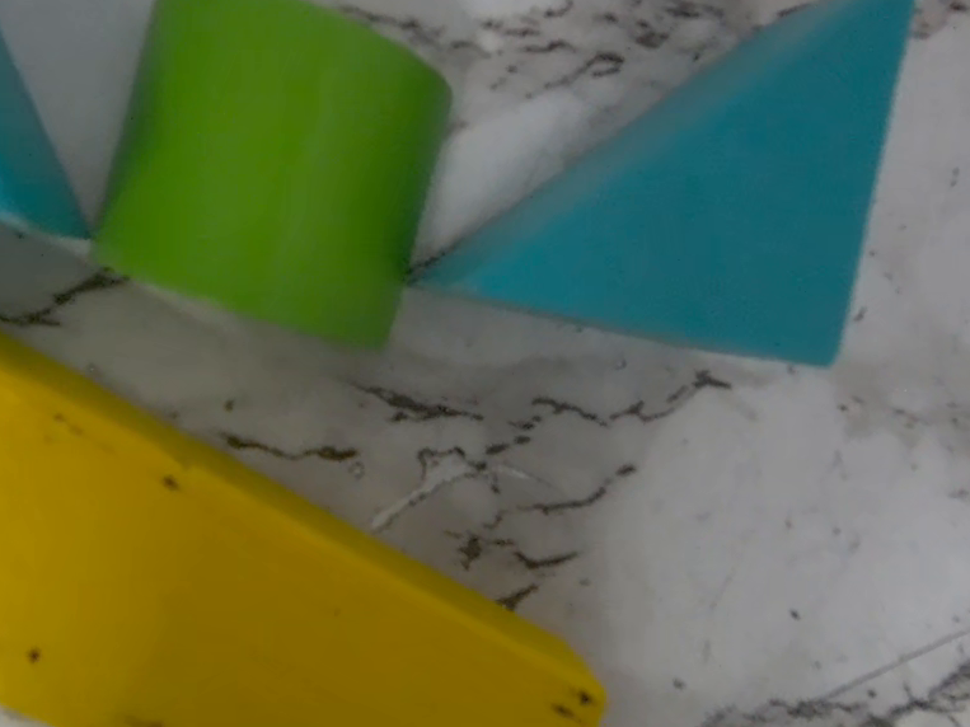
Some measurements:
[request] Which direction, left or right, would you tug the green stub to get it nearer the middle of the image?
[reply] right
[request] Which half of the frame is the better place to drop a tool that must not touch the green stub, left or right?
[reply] right
